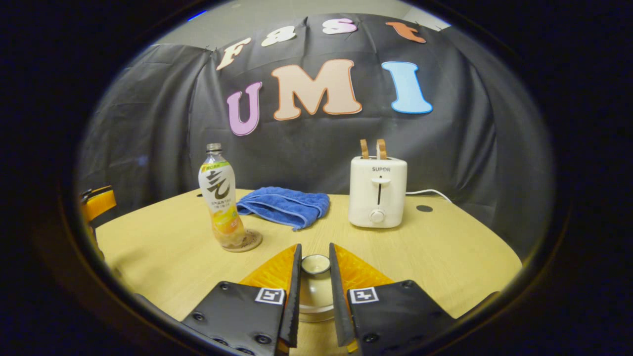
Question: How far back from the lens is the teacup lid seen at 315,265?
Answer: 124 millimeters

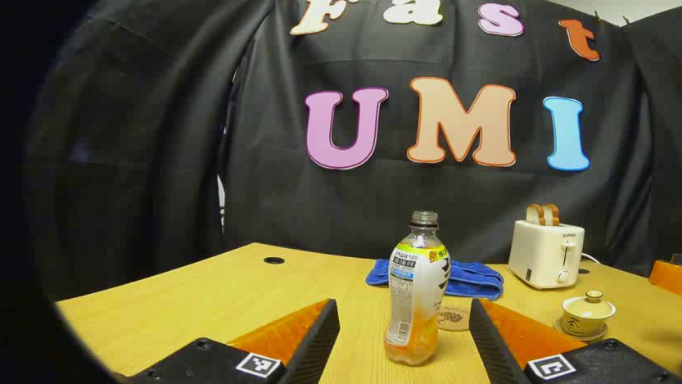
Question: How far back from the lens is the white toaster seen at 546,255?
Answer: 382 millimeters

